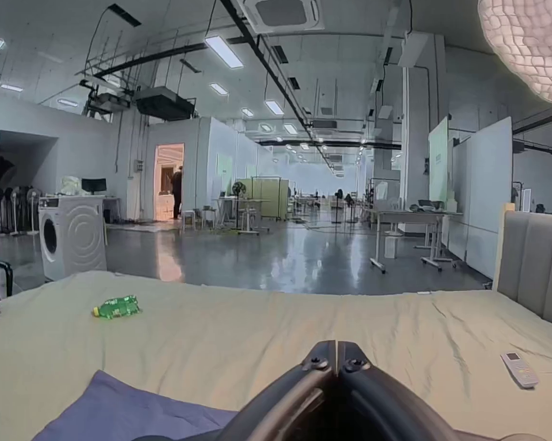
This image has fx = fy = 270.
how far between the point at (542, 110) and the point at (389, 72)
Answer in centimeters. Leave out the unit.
469.5

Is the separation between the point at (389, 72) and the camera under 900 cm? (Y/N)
Y

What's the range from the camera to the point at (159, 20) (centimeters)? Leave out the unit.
456.2

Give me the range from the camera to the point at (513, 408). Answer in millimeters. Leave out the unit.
276

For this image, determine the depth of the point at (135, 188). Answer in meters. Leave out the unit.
7.221

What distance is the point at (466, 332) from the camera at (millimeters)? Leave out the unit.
590

